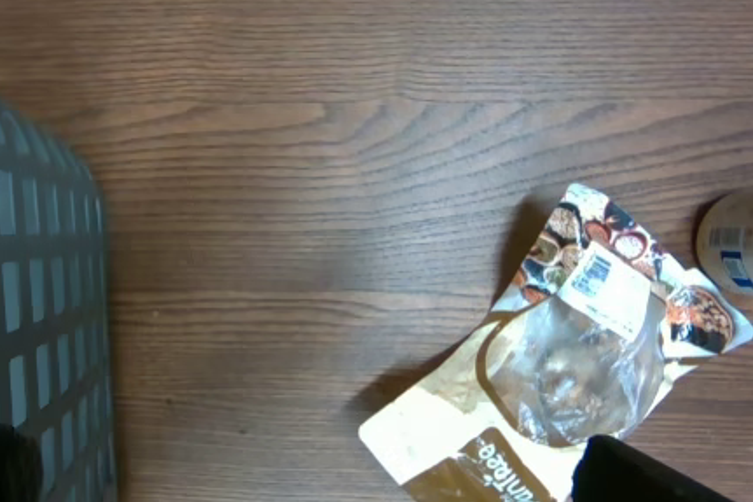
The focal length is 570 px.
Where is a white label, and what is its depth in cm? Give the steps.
Pixel: (607, 291)
Edge pixels: (575, 268), (645, 314)
Size in pixels = sqrt((645 - 575)^2 + (314 - 268)^2) = 84 px
True size: about 4.9 cm
Distance from the camera = focal length * true size / size in pixels = 570 * 4.9 / 84 = 33.2 cm
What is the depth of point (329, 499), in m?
0.382
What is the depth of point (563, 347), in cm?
33.8
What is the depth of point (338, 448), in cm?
38.0
